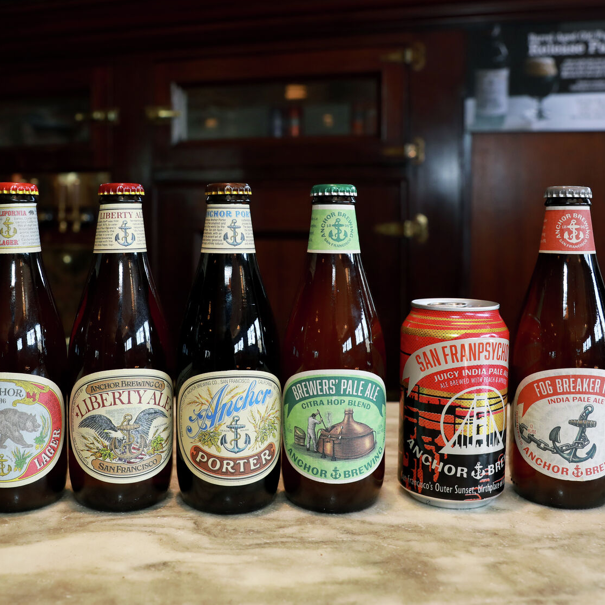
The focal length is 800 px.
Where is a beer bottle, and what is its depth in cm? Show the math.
Position in the image: (333, 368)
Edge pixels: (333, 184), (333, 512)
Span in the image = 512 - 184 = 328 px
True span: about 19.7 cm
Distance from the camera = focal length * true span / span in the image = 800 * 19.7 / 328 = 48.0 cm
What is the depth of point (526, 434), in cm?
48.1
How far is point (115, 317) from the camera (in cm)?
49.0
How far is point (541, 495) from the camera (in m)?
0.48
